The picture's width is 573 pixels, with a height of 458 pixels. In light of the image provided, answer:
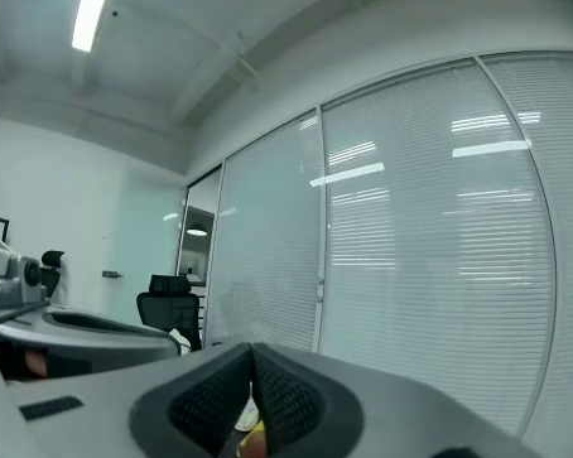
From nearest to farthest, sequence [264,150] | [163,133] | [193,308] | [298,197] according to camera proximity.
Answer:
[298,197]
[193,308]
[264,150]
[163,133]

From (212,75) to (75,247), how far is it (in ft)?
8.32

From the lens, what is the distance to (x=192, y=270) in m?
2.31

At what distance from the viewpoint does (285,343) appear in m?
1.01

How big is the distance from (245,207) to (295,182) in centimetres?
48.7

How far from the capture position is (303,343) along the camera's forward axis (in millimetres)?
950

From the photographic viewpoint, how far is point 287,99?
5.074 ft

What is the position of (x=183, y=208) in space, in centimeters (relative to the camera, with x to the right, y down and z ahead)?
(-141.8, -30.9, 239.5)

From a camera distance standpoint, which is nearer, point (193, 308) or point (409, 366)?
point (409, 366)

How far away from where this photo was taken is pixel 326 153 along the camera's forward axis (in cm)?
118.7

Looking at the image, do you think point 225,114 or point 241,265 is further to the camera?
point 225,114

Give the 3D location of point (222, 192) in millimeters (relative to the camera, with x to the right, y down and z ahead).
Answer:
(-618, -372, 1792)

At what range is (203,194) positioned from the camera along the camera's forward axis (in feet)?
7.79

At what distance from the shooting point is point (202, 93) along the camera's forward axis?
2.06 meters

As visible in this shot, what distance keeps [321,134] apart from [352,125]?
212 millimetres

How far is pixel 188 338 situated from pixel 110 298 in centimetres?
125.8

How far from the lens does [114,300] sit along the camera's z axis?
1497mm

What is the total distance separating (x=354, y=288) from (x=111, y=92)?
3599mm

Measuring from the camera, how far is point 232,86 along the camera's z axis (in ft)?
7.16

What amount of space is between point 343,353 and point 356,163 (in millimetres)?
995

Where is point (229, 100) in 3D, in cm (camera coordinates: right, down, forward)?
(-69.9, -175.5, 224.4)

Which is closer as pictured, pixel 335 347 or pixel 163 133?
pixel 335 347

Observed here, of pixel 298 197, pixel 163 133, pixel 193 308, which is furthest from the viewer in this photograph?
pixel 163 133
